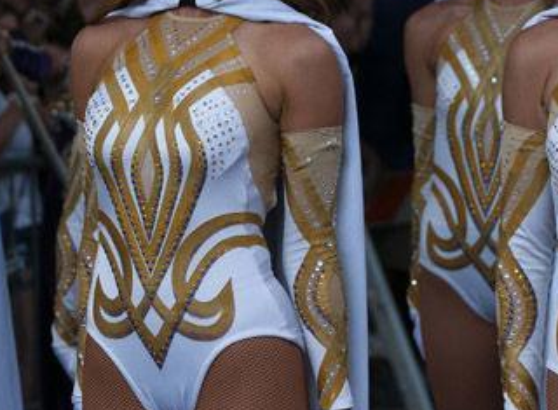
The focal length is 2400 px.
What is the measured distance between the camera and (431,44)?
7.31m

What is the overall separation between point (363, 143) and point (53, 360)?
10.4 ft

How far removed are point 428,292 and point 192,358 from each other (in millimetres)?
2133

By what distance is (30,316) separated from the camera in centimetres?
1018

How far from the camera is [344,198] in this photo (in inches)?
203

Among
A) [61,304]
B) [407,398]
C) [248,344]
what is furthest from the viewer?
[407,398]

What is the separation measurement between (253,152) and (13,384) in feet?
4.41

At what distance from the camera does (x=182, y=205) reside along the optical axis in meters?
5.04

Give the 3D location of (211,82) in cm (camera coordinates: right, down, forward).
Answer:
(-14, -26, 505)

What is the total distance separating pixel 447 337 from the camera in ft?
22.6

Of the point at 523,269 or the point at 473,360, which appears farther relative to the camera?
the point at 473,360

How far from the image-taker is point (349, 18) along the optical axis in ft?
36.2

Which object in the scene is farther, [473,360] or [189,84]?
[473,360]

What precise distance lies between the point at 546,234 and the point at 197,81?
0.81 meters

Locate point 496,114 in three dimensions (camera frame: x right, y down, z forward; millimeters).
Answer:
(631, -264, 6977)

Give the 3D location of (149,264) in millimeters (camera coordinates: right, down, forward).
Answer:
(-275, 125, 5069)

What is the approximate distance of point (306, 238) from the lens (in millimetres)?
5049

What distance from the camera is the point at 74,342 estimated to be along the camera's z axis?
20.1 feet

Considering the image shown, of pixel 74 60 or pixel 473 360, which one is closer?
pixel 74 60

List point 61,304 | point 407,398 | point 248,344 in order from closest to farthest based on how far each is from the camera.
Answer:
point 248,344 < point 61,304 < point 407,398

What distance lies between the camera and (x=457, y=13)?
7304mm

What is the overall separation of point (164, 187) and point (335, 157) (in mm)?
369

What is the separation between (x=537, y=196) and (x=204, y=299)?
2.43 feet
